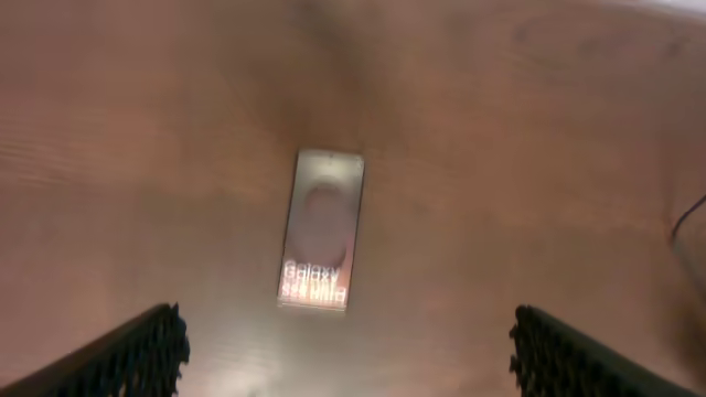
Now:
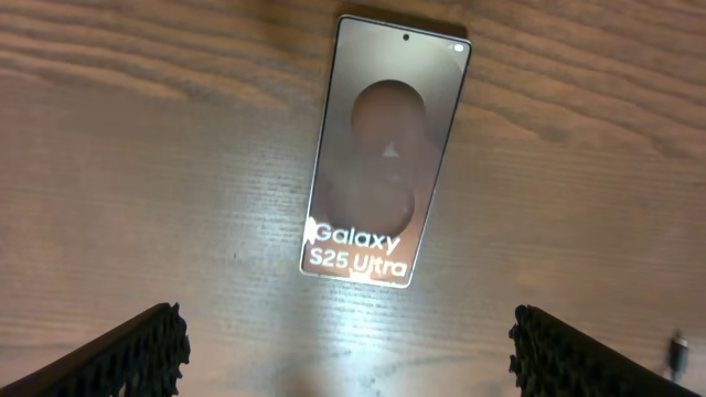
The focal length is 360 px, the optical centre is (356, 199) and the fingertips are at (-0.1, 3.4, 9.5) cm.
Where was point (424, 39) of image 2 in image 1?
[340, 160]
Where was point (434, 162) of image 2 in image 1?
[353, 223]
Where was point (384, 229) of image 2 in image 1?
[329, 263]
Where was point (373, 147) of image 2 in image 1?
[318, 217]
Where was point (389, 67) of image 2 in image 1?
[323, 176]
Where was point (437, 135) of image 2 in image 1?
[352, 209]
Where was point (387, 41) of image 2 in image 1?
[321, 162]
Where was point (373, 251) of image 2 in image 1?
[323, 282]
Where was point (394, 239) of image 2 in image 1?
[336, 271]
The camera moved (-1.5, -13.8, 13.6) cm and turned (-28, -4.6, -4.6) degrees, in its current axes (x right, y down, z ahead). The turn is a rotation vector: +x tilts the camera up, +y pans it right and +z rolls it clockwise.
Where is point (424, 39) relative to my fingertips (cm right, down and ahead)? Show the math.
In image 1: (340, 160)
Lens distortion: small
With the camera's turn undone = (340, 160) rotated by (28, 4.6, 4.6) degrees = (381, -46)
Shift in y = -46 - 39 = -85 px
Pixels from centre = -46 - 199 = -245 px
Depth = (focal length × move down - pixels from centre × move ahead) / shift = (360 × (-13.8) - (-245) × 13.6) / (-85) = (-4968 - (-3332)) / (-85) = -1636 / (-85) = 19.2 cm
Right of the camera = (x - centre x) × depth / focal length = (424 - 356) × 19.2 / 360 = 3.6 cm
Down from the camera = (y - centre y) × depth / focal length = (39 - 199) × 19.2 / 360 = -8.5 cm
Offset = (right, down, depth) - fingertips = (3.6, -8.5, 19.2) - (-0.1, 3.4, 9.5) = (3.7, -11.9, 9.7) cm
If I closed now, would that point be between the fingertips? no
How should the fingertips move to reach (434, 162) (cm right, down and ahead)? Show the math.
In image 1: (353, 223)
Lens distortion: small
With the camera's turn undone = (353, 223) rotated by (28, 4.6, 4.6) degrees = (389, 38)
Shift in y = 38 - 162 = -124 px
Pixels from centre = 38 - 199 = -161 px
Depth = (focal length × move down - pixels from centre × move ahead) / shift = (360 × (-13.8) - (-161) × 13.6) / (-124) = (-4968 - (-2189.6)) / (-124) = -2778.4 / (-124) = 22.4 cm
Right of the camera = (x - centre x) × depth / focal length = (434 - 356) × 22.4 / 360 = 4.9 cm
Down from the camera = (y - centre y) × depth / focal length = (162 - 199) × 22.4 / 360 = -2.3 cm
Offset = (right, down, depth) - fingertips = (4.9, -2.3, 22.4) - (-0.1, 3.4, 9.5) = (5.0, -5.7, 12.9) cm
If I closed now, would that point be between the fingertips? no
